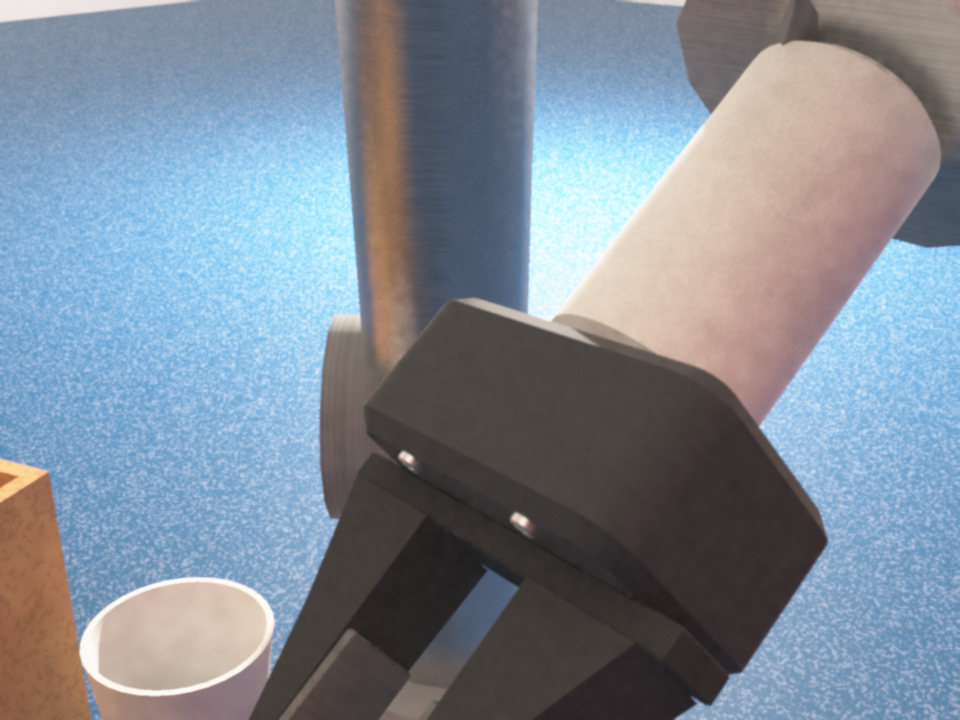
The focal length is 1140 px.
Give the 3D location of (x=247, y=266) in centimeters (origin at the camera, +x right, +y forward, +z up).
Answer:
(-27.3, 133.3, 11.0)

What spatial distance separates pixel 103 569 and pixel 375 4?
49.0cm

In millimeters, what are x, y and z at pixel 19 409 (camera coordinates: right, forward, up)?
(-400, 987, -43)

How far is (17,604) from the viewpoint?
0.541 meters

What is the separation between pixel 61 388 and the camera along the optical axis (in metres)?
1.026

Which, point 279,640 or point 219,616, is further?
point 279,640

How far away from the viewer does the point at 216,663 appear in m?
0.595

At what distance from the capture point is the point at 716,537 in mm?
173

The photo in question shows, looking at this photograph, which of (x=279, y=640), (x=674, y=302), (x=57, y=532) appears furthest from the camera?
(x=279, y=640)

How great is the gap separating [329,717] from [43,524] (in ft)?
1.286

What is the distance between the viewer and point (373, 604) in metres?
0.205

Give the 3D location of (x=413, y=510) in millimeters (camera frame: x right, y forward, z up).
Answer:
(-12, 211, -28)

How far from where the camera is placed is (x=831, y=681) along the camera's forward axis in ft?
2.183

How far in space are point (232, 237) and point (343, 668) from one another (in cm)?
128.3

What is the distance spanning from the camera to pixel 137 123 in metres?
2.041

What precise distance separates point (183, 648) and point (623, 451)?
479 mm

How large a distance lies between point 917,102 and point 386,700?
5.75 inches

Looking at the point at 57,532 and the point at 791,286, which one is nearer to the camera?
the point at 791,286

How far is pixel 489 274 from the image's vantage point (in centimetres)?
49.2

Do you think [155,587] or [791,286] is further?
[155,587]

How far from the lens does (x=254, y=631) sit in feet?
1.885

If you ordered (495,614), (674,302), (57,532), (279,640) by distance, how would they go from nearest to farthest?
(674,302)
(57,532)
(495,614)
(279,640)

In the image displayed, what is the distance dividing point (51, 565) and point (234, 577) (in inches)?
8.29
